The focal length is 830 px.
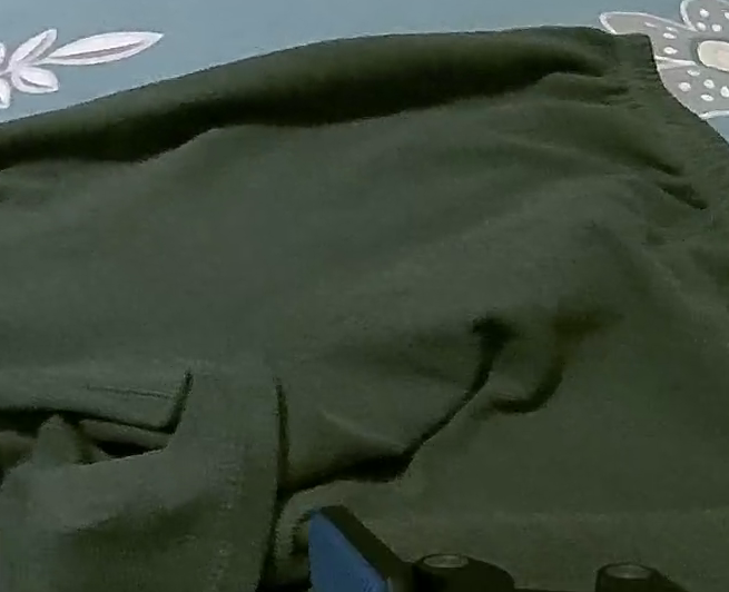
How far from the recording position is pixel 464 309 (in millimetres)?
289

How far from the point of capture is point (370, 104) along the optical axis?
39.6cm

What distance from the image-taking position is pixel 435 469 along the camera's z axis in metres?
0.264

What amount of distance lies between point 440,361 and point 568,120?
15.6cm

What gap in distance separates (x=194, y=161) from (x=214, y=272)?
0.238ft

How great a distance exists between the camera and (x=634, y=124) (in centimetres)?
36.9

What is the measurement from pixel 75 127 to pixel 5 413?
164 mm

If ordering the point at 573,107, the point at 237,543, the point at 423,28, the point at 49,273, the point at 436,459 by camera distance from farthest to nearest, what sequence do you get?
1. the point at 423,28
2. the point at 573,107
3. the point at 49,273
4. the point at 436,459
5. the point at 237,543

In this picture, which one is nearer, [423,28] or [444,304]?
[444,304]

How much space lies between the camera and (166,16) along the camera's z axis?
483mm

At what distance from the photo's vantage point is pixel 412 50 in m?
0.402

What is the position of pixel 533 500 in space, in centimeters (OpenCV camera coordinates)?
(5.6, 6.4, 25.9)

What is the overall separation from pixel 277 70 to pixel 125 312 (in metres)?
0.152

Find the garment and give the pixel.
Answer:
(296,257)

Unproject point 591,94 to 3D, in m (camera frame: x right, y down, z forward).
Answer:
(0.117, -0.099, 0.399)

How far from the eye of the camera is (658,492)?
261 mm

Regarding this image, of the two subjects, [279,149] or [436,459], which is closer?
[436,459]

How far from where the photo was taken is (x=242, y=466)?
0.659 feet
